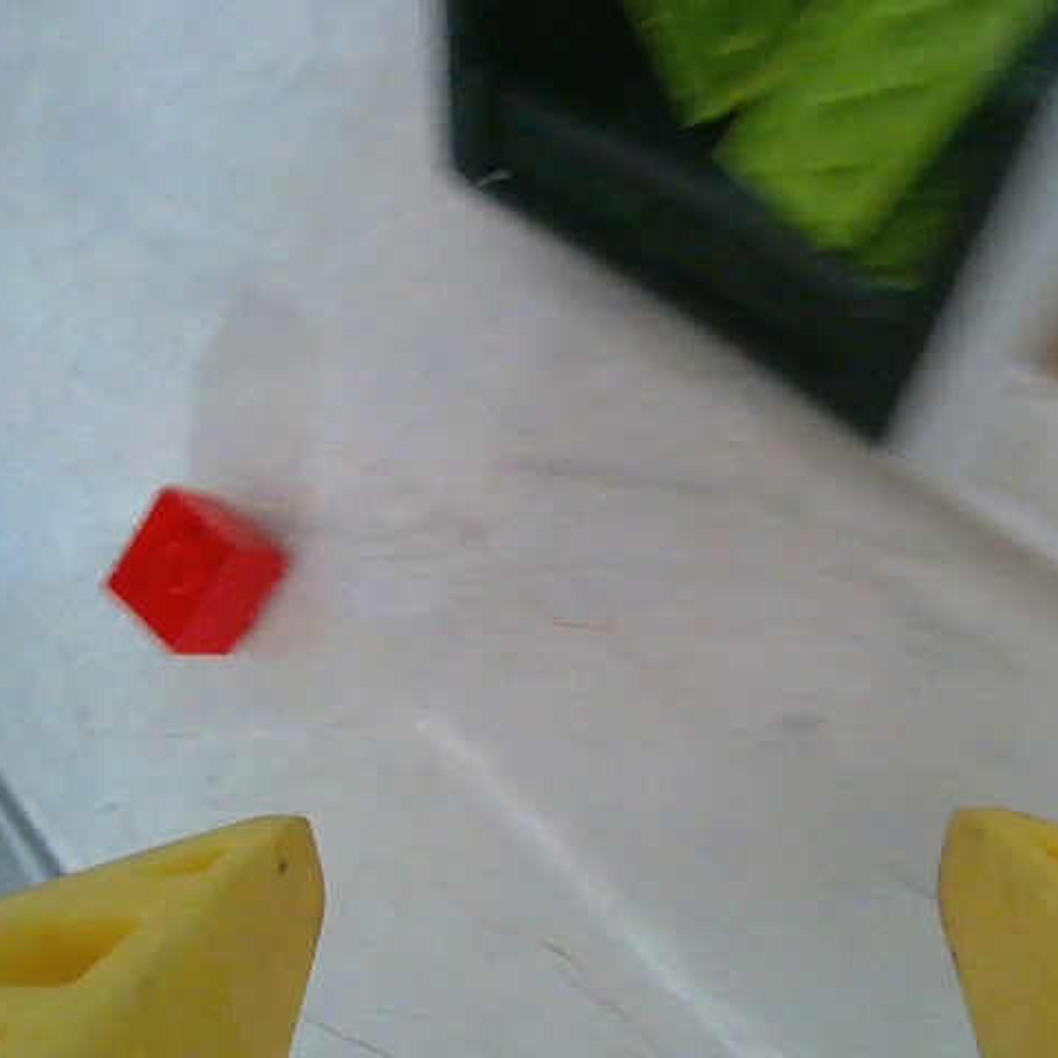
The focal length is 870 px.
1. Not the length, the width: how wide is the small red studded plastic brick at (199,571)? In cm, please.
3.6 cm
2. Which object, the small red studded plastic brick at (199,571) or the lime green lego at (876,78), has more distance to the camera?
the small red studded plastic brick
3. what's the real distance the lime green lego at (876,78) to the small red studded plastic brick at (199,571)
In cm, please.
18.4 cm
